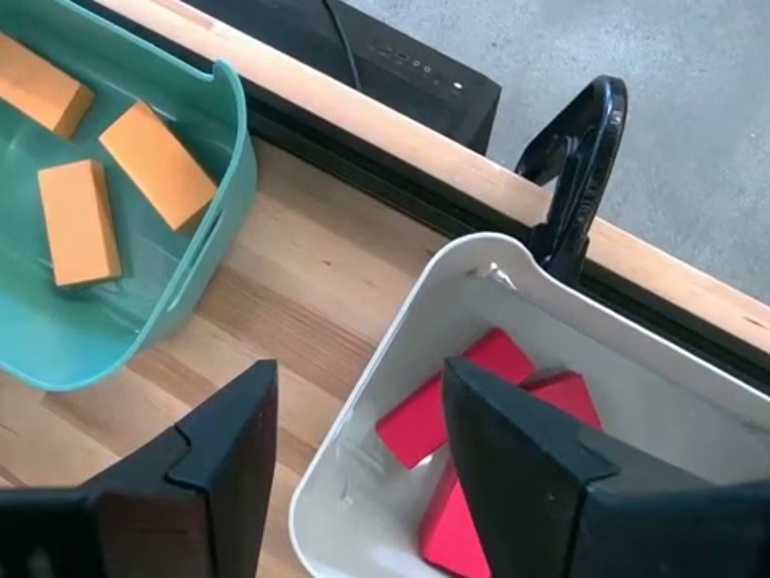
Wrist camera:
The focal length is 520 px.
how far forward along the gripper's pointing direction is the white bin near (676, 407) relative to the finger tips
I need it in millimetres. Roughly 114 mm.
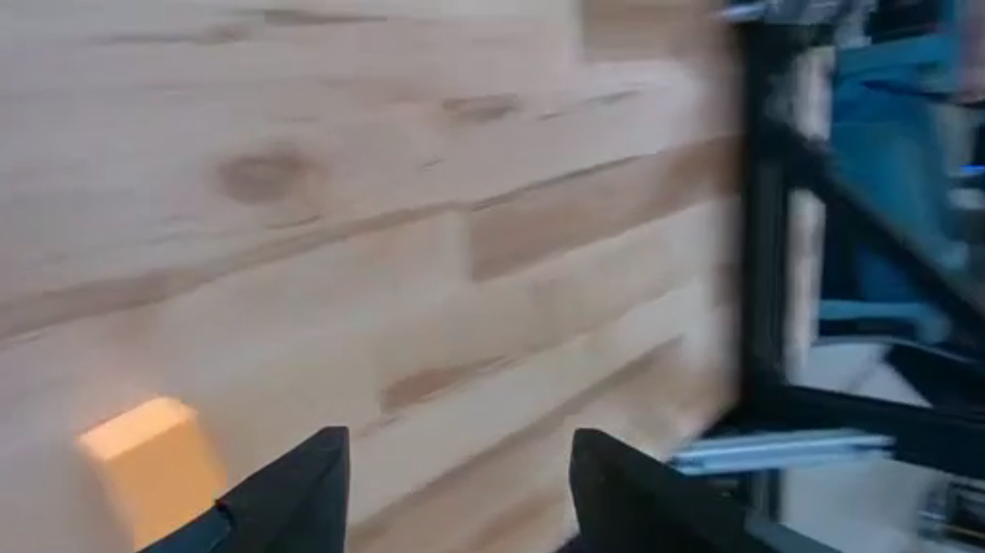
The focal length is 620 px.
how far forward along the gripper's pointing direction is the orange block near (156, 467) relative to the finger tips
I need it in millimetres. Roughly 68 mm.
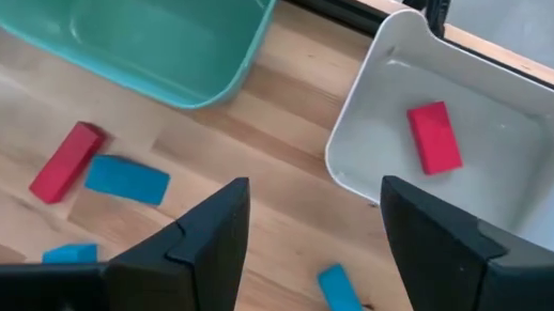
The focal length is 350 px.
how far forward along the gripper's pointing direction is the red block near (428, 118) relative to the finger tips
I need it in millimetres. Roughly 200 mm.
